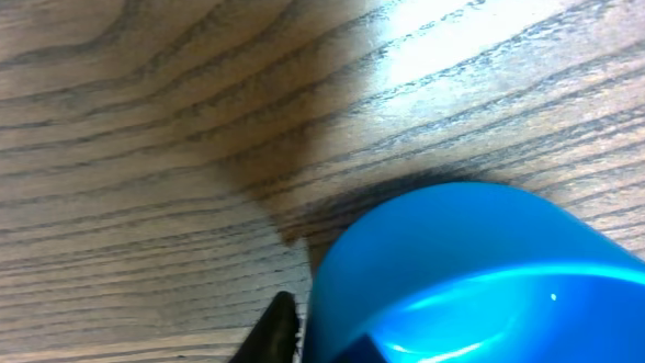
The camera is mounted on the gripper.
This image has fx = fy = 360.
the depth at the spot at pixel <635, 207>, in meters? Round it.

Maybe 0.10m.

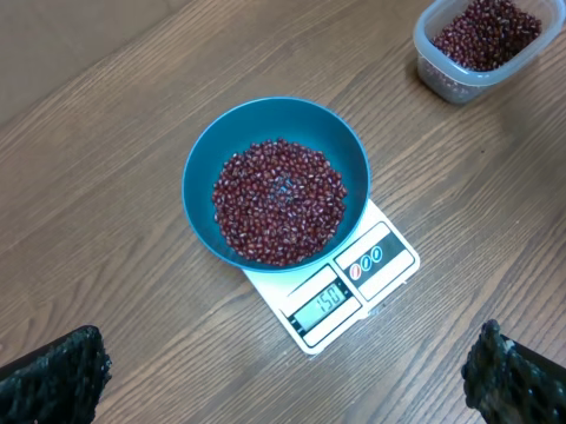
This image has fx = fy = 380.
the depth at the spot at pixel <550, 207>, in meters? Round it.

Maybe 0.41m.

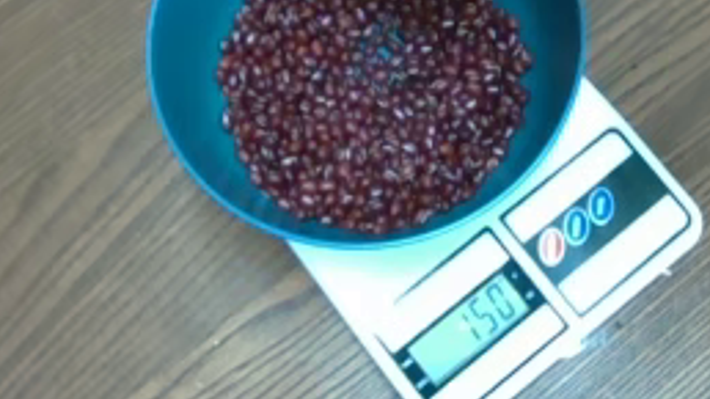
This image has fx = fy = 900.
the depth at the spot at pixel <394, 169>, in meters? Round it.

Maybe 0.37m.

